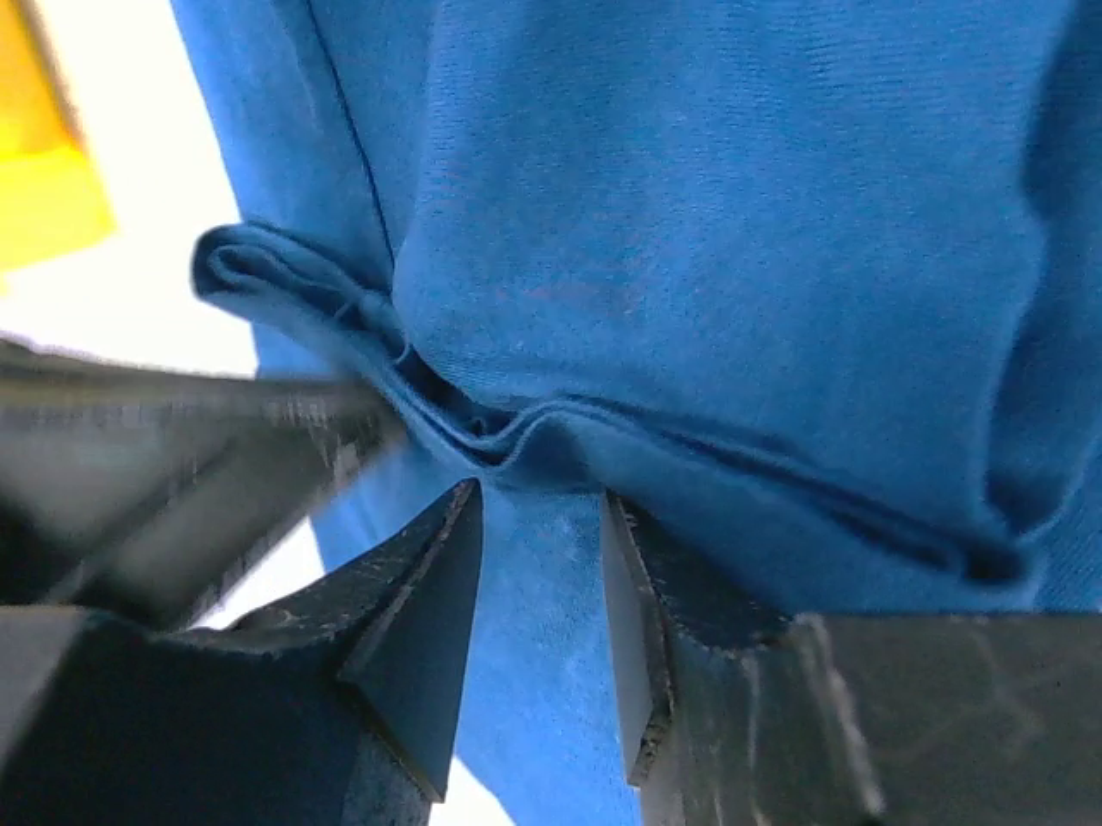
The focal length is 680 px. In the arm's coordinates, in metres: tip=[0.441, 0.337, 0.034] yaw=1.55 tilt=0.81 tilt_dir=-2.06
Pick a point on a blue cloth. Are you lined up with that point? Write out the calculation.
Blue cloth: pixel (748, 267)
Going straight down, the gripper lands at: (540, 493)
Gap right in the image: about 0.043 m
Gap up in the image: about 0.061 m
Image right, in the arm's axes = (cos(yaw), sin(yaw)) = (cos(1.55), sin(1.55)) = (0.021, 1.000)
Image up, in the arm's axes = (-sin(yaw), cos(yaw)) = (-1.000, 0.021)
Move = gap right * image right + gap up * image up = 0.043 * (0.021, 1.000) + 0.061 * (-1.000, 0.021) = (-0.060, 0.044) m
Target = tip + move = (0.441, 0.337) + (-0.060, 0.044) = (0.381, 0.381) m
Length of the move = sqrt((-0.060)^2 + 0.044^2) = 0.074 m
Lined up (within 0.02 m)? 0.074 >= 0.02, so no
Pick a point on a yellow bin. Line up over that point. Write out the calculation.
Yellow bin: pixel (55, 210)
Going straight down, the gripper lands at: (540, 493)
Gap right in the image: about -0.331 m
Gap up in the image: about 0.006 m
Image right, in the arm's axes = (cos(yaw), sin(yaw)) = (cos(1.55), sin(1.55)) = (0.021, 1.000)
Image up, in the arm's axes = (-sin(yaw), cos(yaw)) = (-1.000, 0.021)
Move = gap right * image right + gap up * image up = -0.331 * (0.021, 1.000) + 0.006 * (-1.000, 0.021) = (-0.013, -0.331) m
Target = tip + move = (0.441, 0.337) + (-0.013, -0.331) = (0.428, 0.006) m
Length of the move = sqrt((-0.013)^2 + (-0.331)^2) = 0.331 m
Lined up before the move (within 0.02 m)? 0.331 >= 0.02, so no
